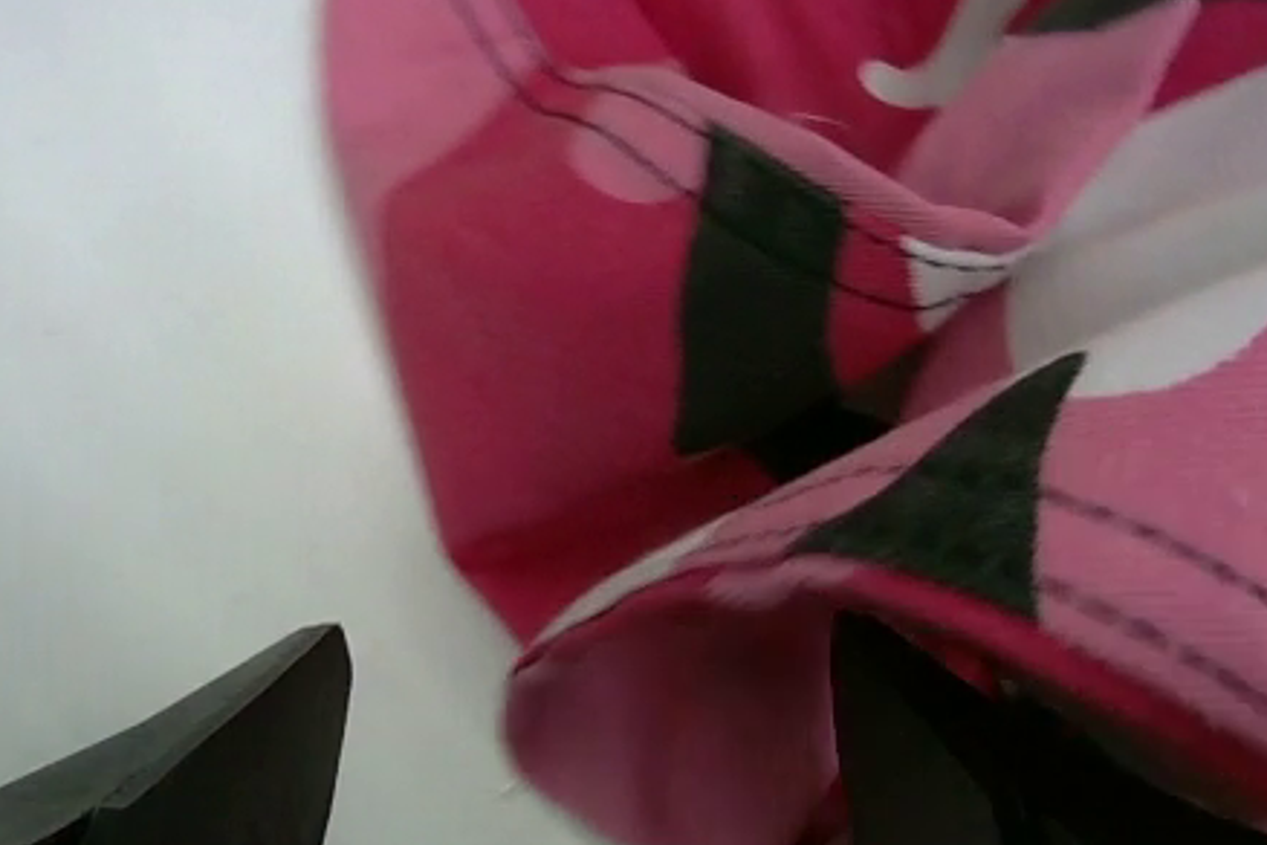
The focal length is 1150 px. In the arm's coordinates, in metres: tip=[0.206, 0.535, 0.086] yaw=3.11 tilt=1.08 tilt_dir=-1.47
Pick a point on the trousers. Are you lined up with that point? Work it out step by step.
Trousers: at (1086, 380)
Spot straight below the gripper: (587, 651)
Error right in the image ≈ 0.056 m
Error up in the image ≈ 0.021 m
Image right, in the arm's axes = (cos(yaw), sin(yaw)) = (cos(3.11), sin(3.11)) = (-1.000, 0.032)
Image up, in the arm's axes = (-sin(yaw), cos(yaw)) = (-0.032, -1.000)
Move = error right * image right + error up * image up = 0.056 * (-1.000, 0.032) + 0.021 * (-0.032, -1.000) = (-0.057, -0.019) m
New position = tip + move = (0.206, 0.535) + (-0.057, -0.019) = (0.149, 0.516) m
Length of the move = sqrt((-0.057)^2 + (-0.019)^2) = 0.060 m
Lined up (within 0.02 m)? 0.060 >= 0.02, so no
